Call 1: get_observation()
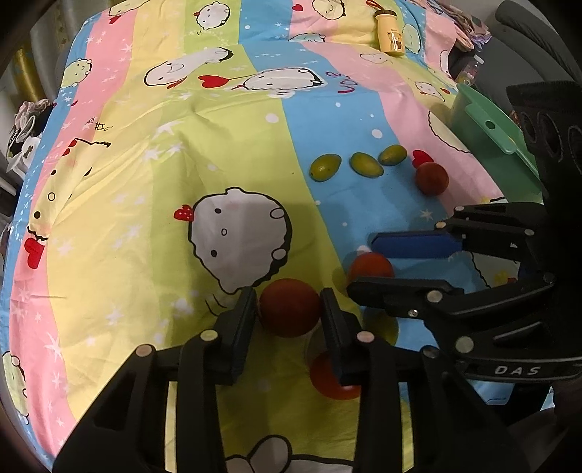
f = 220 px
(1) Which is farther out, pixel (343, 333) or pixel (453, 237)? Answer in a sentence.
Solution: In this photo, of pixel (343, 333) and pixel (453, 237), the more distant one is pixel (453, 237).
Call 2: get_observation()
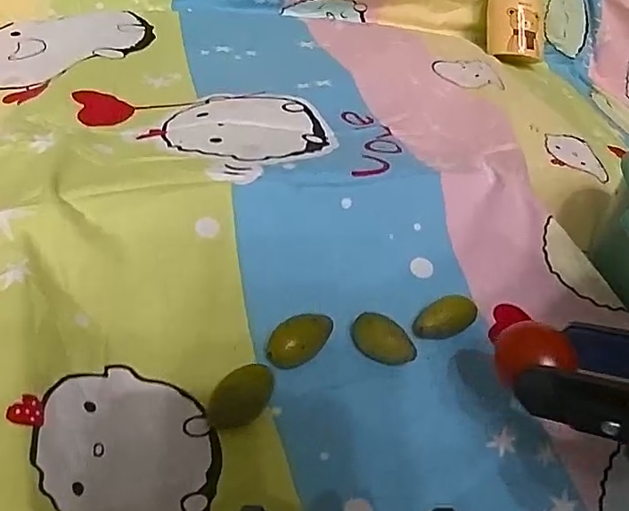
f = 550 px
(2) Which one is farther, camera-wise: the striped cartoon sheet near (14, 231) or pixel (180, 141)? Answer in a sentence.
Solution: Comparing how far the striped cartoon sheet near (14, 231) and pixel (180, 141) are from the camera, the farther is pixel (180, 141).
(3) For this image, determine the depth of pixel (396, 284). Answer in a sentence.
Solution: Pixel (396, 284) is at a depth of 26.8 cm.
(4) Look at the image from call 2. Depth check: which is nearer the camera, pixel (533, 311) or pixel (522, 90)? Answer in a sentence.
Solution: Of pixel (522, 90) and pixel (533, 311), the one nearer the lens is pixel (533, 311).
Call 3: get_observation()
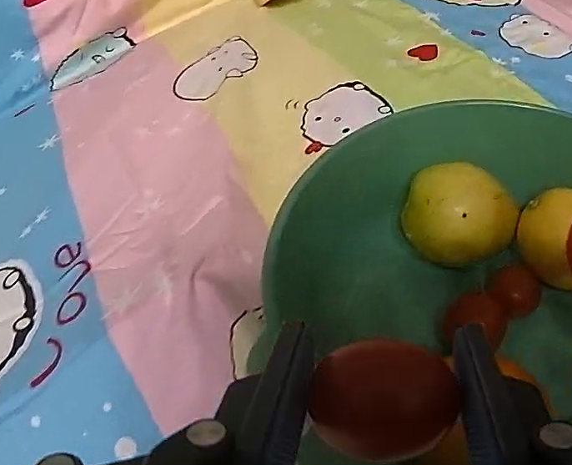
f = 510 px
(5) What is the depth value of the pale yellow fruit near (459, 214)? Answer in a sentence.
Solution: From the viewpoint of this photo, the pale yellow fruit near (459, 214) is 23.9 cm away.
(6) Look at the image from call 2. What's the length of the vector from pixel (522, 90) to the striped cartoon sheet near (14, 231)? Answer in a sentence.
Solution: The 3D distance between pixel (522, 90) and the striped cartoon sheet near (14, 231) comes to 49.5 cm.
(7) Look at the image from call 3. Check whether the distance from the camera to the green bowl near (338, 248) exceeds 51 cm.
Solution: no
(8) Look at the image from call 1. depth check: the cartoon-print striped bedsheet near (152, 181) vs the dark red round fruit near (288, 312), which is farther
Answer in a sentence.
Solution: Between the cartoon-print striped bedsheet near (152, 181) and the dark red round fruit near (288, 312), the more distant from the lens is the cartoon-print striped bedsheet.
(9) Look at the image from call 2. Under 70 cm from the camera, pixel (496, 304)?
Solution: yes
